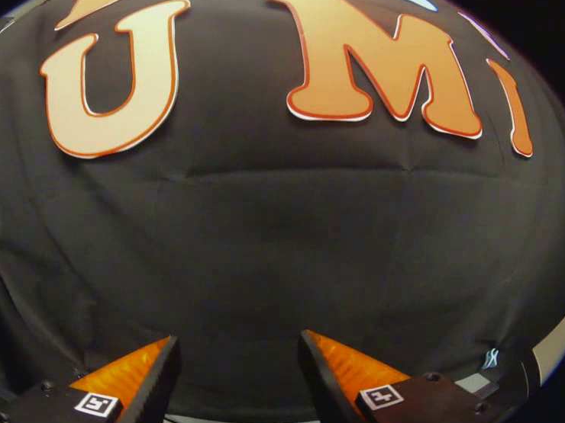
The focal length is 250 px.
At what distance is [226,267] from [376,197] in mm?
263

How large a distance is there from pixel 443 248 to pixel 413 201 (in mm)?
136

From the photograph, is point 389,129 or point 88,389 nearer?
point 88,389

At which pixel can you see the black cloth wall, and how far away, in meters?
(238, 247), 0.362 meters

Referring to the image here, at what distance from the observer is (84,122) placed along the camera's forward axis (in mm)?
281

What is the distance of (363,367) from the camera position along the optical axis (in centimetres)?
9.4

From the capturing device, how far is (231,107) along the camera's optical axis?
12.07 inches

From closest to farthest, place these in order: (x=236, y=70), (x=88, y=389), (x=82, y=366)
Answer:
(x=88, y=389)
(x=236, y=70)
(x=82, y=366)

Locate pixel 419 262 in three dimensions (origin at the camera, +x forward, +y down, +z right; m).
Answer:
(0.390, 0.096, 0.256)

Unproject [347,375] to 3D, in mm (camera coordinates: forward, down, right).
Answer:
(88, 86, 36)

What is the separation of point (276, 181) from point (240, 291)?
21.2 cm

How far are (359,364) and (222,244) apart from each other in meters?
0.29

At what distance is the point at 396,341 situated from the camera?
0.44m

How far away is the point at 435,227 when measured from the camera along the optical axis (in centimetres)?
37.5

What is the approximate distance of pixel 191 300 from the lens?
384 mm

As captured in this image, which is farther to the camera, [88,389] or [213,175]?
[213,175]

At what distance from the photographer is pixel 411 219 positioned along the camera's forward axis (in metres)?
0.37

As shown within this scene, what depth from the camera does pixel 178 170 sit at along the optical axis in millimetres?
324
